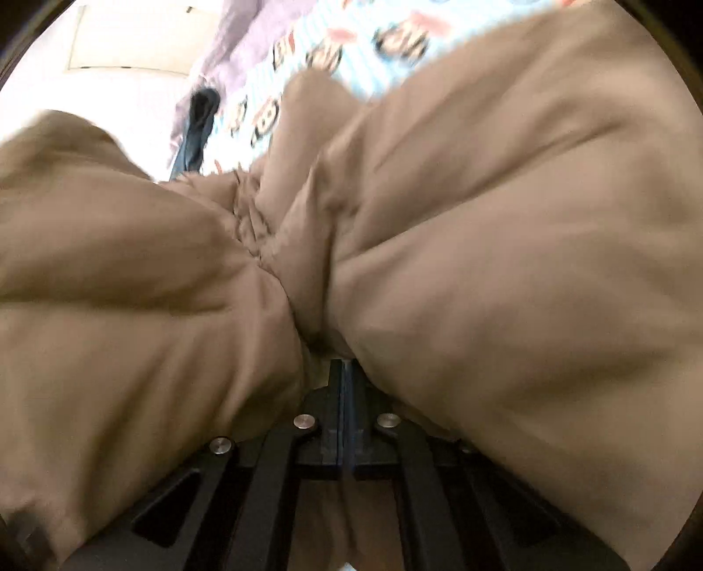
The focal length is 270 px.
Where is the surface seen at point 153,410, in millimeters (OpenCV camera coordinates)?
(-53, 31, 57)

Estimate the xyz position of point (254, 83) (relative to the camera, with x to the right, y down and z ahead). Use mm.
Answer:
(-145, -353, 317)

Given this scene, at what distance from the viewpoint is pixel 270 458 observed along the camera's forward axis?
0.062 meters

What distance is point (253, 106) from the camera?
0.310 metres

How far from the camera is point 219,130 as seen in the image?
15.96 inches

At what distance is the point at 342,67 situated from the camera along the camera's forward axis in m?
0.188

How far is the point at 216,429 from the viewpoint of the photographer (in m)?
0.073

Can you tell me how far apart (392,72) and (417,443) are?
236 mm

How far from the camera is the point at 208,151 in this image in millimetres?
444

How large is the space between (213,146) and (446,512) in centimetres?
58.0

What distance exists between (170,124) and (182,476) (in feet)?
3.244

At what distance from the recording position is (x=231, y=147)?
0.351m

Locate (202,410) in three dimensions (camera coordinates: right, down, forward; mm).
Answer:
(-43, 34, 70)

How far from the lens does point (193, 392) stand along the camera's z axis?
70 mm

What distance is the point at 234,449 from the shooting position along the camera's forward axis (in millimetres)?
65
